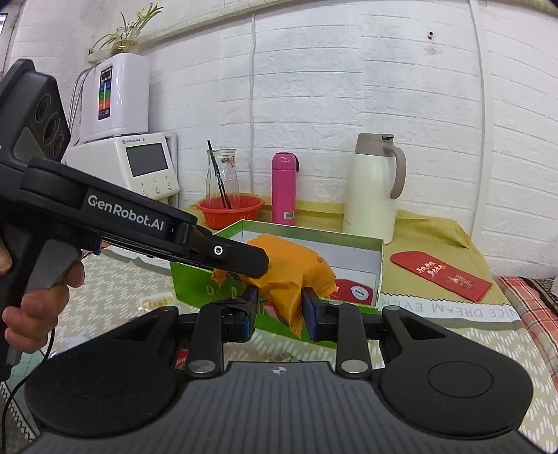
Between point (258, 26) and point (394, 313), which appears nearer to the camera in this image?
point (394, 313)

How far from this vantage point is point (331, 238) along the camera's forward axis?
0.455m

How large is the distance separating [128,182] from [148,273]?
361 millimetres

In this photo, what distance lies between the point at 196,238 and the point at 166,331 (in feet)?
0.140

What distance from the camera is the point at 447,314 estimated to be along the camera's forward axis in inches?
12.21

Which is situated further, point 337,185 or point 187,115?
point 187,115

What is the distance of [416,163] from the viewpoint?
60.3cm

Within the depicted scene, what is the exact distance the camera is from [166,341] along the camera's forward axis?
70 mm

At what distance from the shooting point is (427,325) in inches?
2.79

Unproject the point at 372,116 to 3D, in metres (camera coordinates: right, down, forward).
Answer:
(0.242, -0.288, 0.607)

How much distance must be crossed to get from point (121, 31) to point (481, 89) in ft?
3.784

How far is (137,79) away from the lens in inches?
25.76

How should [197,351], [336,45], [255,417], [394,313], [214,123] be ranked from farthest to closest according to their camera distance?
[214,123], [336,45], [394,313], [197,351], [255,417]

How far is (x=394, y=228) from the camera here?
644mm

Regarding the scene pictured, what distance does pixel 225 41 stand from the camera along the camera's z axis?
0.665m

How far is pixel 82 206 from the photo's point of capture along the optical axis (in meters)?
0.071

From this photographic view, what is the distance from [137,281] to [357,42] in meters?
0.765

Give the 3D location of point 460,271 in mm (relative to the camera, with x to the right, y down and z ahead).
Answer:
(364, 90, 430)

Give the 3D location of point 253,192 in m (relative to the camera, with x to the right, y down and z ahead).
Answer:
(-0.080, -0.103, 0.787)

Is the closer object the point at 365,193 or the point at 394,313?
the point at 394,313

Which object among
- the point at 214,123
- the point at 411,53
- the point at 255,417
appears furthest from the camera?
the point at 214,123

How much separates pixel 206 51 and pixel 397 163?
69.0 cm

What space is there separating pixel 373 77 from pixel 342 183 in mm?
307
